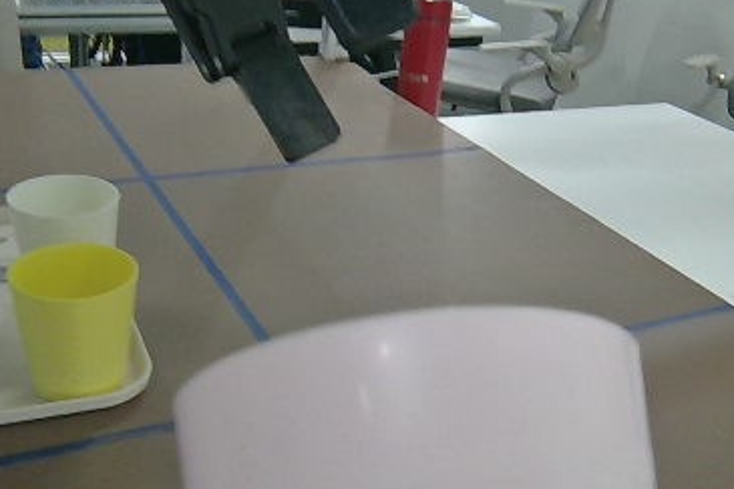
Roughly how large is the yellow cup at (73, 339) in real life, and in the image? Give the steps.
Actual size ≈ 9.7 cm
Endpoints: (73, 244), (73, 397)
Size in the image = 397 - 244 = 153 px
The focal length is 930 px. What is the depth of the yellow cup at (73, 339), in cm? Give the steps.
Depth = focal length * actual size / size in the image = 930 * 9.7 / 153 = 59.0 cm
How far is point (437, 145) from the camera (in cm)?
109.6
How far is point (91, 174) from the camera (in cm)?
92.8
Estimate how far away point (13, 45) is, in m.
1.72
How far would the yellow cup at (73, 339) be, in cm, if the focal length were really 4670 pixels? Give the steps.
Depth = focal length * actual size / size in the image = 4670 * 9.7 / 153 = 296.1 cm
